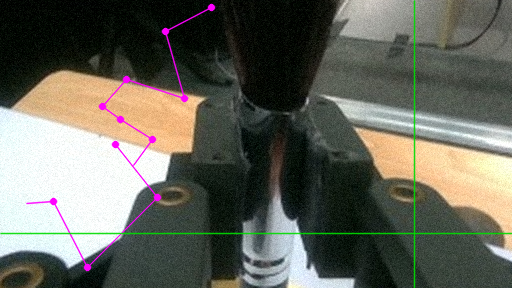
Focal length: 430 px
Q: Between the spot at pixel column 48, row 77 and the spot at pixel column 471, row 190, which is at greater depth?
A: the spot at pixel column 48, row 77
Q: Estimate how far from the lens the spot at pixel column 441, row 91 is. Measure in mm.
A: around 1353 mm
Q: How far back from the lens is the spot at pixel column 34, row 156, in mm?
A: around 444 mm
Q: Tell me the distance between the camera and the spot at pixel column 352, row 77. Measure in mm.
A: around 1474 mm
